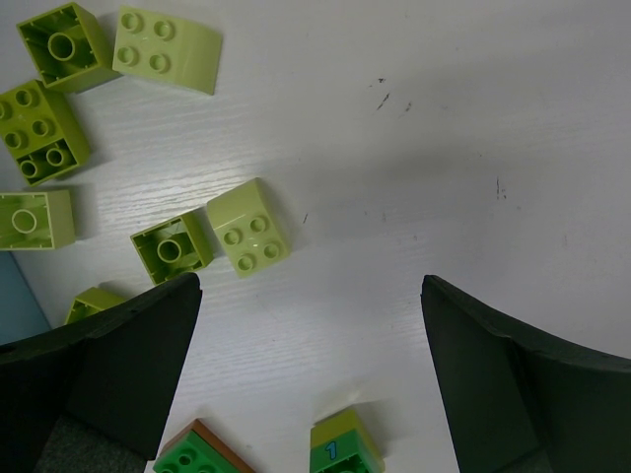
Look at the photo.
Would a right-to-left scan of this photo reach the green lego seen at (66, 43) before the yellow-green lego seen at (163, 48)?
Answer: No
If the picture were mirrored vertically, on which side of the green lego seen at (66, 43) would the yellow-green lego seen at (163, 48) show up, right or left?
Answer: Right
